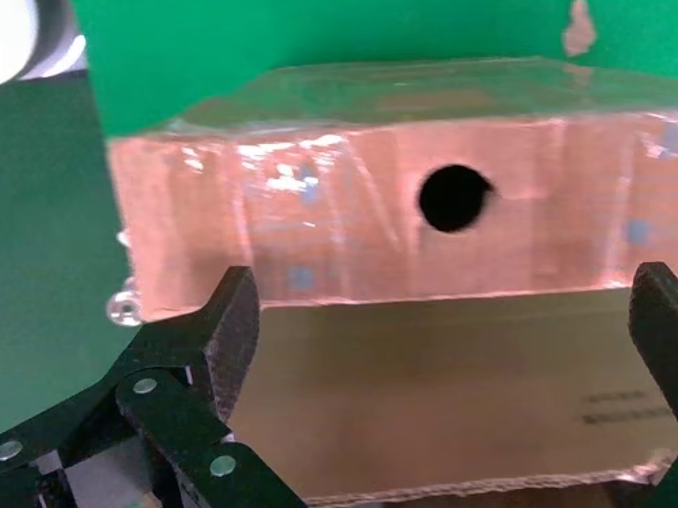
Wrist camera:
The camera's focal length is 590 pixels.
Question: Determine whether the surface at (x=186, y=337) is located at a distance greater than 30 centimetres from the camera.
Answer: nope

Question: The surface at (x=594, y=41) from the surface at (x=86, y=29), distance? Roughly is fine. Spell it out.
Answer: thirty-two centimetres

Question: Would the surface at (x=631, y=124) be farther from the viewpoint than the surface at (x=644, y=63)?
Answer: nope

Question: what depth is the surface at (x=120, y=84) at
Roughly is fine. Spell it out.
Answer: thirty-nine centimetres

